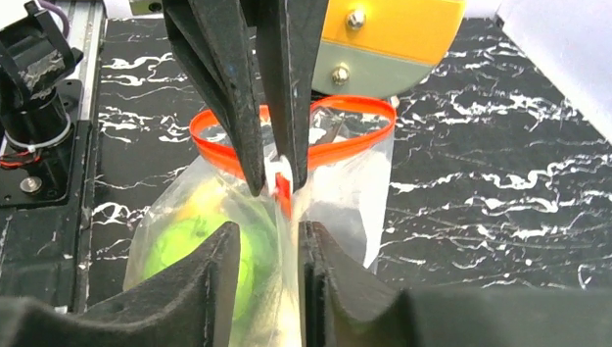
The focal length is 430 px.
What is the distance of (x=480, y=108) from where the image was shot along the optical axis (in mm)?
638

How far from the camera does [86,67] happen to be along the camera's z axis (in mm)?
567

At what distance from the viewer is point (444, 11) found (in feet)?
1.529

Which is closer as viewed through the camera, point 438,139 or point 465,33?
point 438,139

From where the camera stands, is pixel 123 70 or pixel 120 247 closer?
pixel 120 247

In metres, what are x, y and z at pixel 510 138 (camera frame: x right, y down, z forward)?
(0.286, -0.048, 0.602)

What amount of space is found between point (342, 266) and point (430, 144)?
0.497 meters

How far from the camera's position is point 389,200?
0.491 metres

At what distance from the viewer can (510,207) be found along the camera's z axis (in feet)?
1.687

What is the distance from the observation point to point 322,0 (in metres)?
0.139

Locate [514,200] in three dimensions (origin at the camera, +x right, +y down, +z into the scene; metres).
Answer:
(0.254, 0.033, 0.523)

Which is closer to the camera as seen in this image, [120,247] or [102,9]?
[120,247]

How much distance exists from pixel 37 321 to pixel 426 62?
0.529 m

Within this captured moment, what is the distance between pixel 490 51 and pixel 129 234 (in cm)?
66.6

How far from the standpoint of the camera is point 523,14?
0.805 metres

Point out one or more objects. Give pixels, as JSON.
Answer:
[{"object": "zipper", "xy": [347, 148]}]

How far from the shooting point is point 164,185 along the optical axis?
455mm

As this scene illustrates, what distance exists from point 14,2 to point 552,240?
0.594 metres
